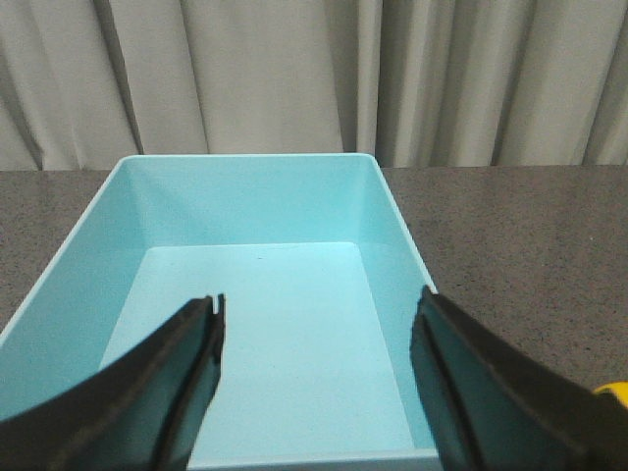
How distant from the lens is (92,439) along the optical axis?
63 millimetres

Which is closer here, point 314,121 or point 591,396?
point 591,396

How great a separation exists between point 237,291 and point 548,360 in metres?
0.268

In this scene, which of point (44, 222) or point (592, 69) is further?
point (592, 69)

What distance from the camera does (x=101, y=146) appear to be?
65.3 cm

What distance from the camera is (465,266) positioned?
0.497 m

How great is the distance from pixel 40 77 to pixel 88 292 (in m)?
0.386

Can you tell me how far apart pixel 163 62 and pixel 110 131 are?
4.94 inches

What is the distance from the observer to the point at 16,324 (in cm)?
26.2

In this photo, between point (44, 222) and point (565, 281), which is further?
point (44, 222)

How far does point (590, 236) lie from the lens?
55.4cm

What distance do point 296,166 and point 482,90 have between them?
1.068 feet

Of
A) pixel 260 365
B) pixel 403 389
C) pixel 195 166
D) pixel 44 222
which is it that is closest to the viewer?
pixel 403 389

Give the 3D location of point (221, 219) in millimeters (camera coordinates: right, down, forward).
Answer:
(-97, 6, 497)

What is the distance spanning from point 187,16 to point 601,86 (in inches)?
21.41

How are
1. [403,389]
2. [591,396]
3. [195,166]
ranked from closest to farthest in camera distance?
[591,396] < [403,389] < [195,166]

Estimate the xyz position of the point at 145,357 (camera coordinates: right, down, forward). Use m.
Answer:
(-0.030, 0.025, 0.085)

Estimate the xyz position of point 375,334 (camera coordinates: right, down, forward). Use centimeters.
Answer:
(5.1, 10.1, 40.4)

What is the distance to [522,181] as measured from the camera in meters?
0.679

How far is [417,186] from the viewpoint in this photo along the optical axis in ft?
2.156

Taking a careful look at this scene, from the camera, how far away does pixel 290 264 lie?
485mm

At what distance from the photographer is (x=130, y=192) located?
460 millimetres

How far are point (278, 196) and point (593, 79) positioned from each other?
1.508 ft
